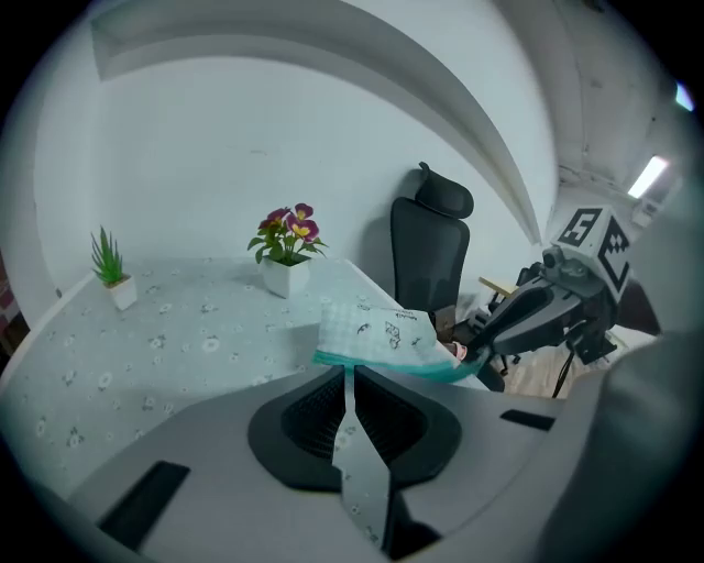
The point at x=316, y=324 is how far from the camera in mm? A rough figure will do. 244 millimeters
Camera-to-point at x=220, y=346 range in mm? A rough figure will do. 164 millimeters
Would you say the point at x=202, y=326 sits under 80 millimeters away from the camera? No
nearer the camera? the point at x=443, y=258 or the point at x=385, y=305 The point at x=385, y=305
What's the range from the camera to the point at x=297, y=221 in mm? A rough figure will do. 240 millimeters
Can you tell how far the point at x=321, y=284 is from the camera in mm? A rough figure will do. 363 millimeters
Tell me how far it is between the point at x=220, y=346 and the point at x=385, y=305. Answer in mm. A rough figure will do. 288 millimeters
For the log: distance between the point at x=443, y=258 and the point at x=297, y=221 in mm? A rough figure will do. 662 millimeters
